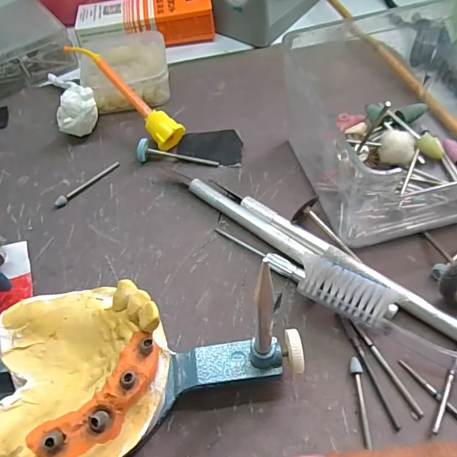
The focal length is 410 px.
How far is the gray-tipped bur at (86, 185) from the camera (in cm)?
23.3
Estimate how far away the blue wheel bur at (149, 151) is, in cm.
23.5
